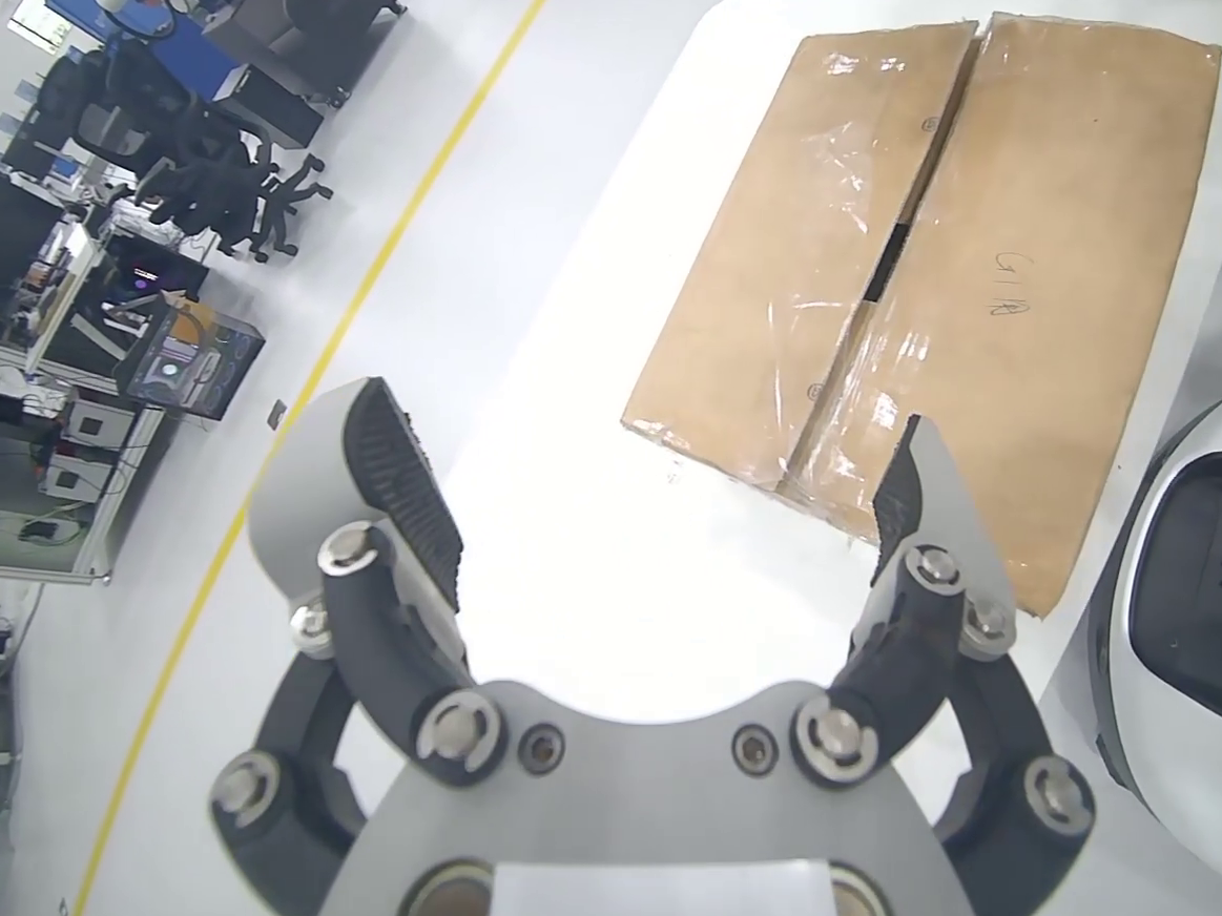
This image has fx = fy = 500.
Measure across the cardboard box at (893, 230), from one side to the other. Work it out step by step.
Actual span ≈ 24.7 cm
Edge pixels: (741, 165), (1151, 341)
Apparent span = sqrt((1151 - 741)^2 + (341 - 165)^2) = 446 px
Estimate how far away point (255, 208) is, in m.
2.609
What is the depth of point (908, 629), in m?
0.073
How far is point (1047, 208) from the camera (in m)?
0.243
